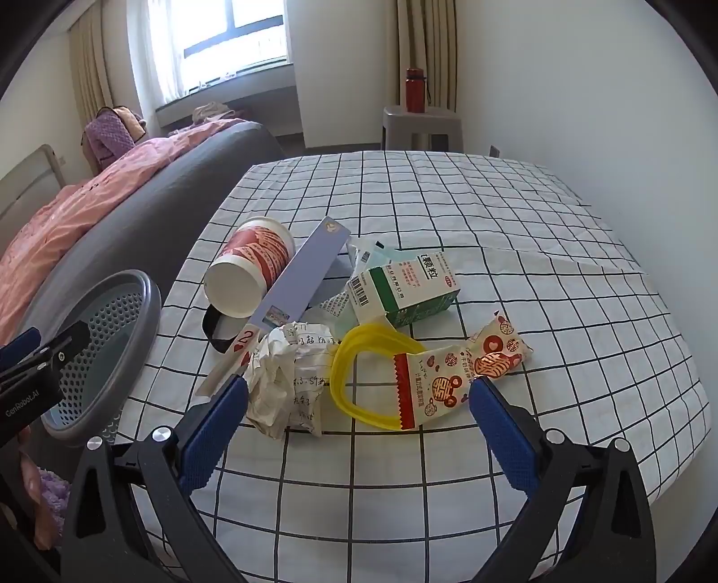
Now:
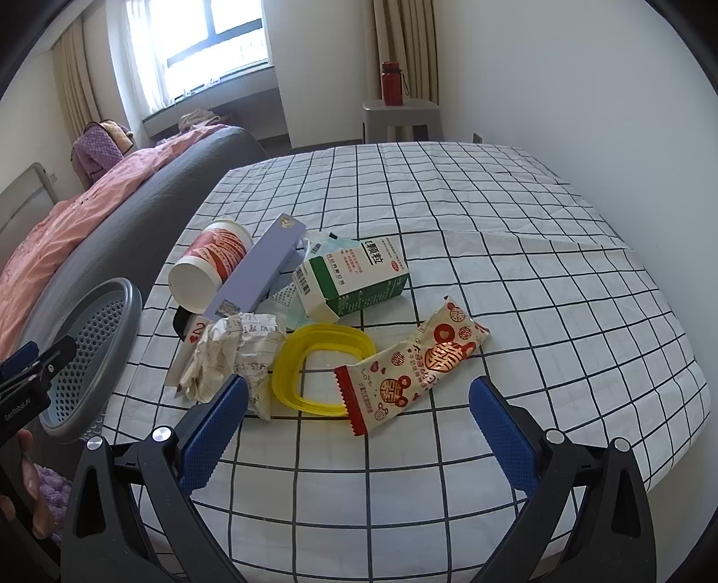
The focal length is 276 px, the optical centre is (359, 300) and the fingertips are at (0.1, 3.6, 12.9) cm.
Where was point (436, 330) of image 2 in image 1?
[486, 341]
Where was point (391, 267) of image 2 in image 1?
[444, 283]
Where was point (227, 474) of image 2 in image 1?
[272, 493]
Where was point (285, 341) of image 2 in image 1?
[338, 354]
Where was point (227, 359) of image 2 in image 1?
[284, 373]
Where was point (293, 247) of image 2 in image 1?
[337, 252]
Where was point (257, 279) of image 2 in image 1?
[306, 286]
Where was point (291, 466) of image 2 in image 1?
[346, 483]
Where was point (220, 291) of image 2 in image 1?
[266, 296]
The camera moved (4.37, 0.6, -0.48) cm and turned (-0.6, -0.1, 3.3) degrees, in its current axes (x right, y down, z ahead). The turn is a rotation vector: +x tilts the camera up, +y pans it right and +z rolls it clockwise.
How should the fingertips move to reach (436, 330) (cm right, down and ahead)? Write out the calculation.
In image 1: (486, 341)
Lens distortion: too large to triangulate
Estimated depth ≈ 19.9 cm
Right of the camera ≈ 5.8 cm
Down from the camera ≈ 2.2 cm
Offset = (right, down, depth) − fingertips = (5.8, 2.2, 19.9) − (0.1, 3.6, 12.9) = (5.7, -1.4, 7.0) cm
Between the fingers? no
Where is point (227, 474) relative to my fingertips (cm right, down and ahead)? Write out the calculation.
In image 1: (272, 493)
Lens distortion: too large to triangulate
Estimated depth ≈ 15.0 cm
Right of the camera ≈ -9.3 cm
Down from the camera ≈ 12.3 cm
Offset = (right, down, depth) − fingertips = (-9.3, 12.3, 15.0) − (0.1, 3.6, 12.9) = (-9.4, 8.7, 2.1) cm
Between the fingers? no
